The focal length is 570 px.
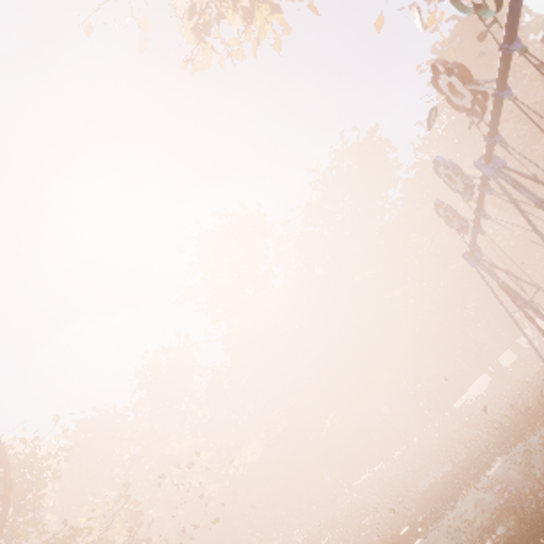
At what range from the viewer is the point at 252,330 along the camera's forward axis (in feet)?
229

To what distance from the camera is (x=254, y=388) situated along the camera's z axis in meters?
70.2

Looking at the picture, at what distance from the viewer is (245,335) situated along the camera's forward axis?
67.9m

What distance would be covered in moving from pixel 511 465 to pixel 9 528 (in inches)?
1134

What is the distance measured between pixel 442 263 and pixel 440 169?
57.1 m

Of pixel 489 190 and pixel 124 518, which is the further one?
pixel 124 518

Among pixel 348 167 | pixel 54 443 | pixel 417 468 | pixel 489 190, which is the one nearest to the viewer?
pixel 489 190

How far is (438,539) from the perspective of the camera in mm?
19867

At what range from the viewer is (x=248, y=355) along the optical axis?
70.8 metres

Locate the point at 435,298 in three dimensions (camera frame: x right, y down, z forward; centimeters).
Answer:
(1808, 301, 6536)

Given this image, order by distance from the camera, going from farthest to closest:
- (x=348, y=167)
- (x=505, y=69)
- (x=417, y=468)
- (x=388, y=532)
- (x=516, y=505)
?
(x=348, y=167)
(x=417, y=468)
(x=388, y=532)
(x=516, y=505)
(x=505, y=69)

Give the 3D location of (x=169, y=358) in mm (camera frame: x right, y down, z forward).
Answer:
(-12998, 10791, 69643)

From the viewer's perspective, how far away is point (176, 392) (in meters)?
68.7

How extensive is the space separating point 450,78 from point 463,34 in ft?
157

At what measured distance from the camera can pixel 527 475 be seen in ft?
70.4

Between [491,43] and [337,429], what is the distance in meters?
46.3

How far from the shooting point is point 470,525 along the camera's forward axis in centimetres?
2038

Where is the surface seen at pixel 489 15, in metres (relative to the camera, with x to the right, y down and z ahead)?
(2.72, -3.24, 7.36)

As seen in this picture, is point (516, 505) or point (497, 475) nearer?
point (516, 505)

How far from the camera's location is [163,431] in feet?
227

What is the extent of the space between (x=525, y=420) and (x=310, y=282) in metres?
46.6

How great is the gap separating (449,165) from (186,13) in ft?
49.5

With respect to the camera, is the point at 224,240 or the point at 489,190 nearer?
the point at 489,190
